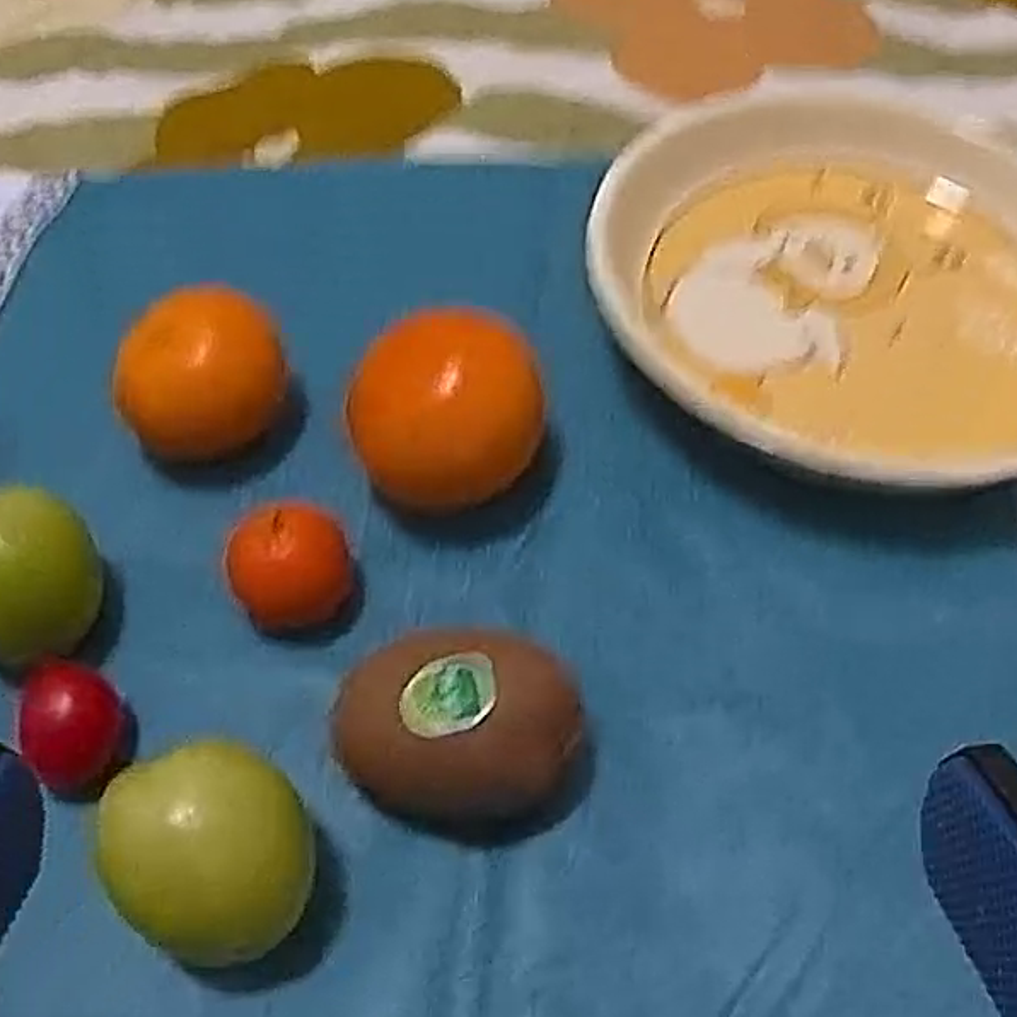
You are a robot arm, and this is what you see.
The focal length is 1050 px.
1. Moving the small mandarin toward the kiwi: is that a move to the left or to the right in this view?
Right.
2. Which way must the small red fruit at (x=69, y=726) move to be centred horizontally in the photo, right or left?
Right.
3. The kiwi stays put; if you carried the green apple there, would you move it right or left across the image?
Right.
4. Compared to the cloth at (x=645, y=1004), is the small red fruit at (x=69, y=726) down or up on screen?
Up.
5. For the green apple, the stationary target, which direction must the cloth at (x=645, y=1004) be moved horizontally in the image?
Left.
